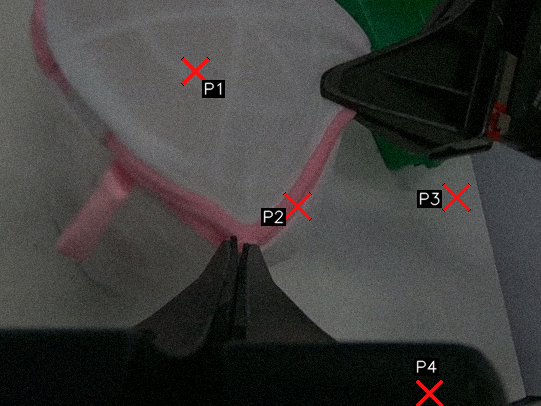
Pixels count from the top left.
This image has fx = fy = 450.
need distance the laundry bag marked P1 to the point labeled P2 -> Approximately 2.7 in.
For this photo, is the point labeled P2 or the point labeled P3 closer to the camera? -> The point labeled P2.
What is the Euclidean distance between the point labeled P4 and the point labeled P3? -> Approximately 27.9 in.
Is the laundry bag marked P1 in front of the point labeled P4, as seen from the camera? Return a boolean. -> False
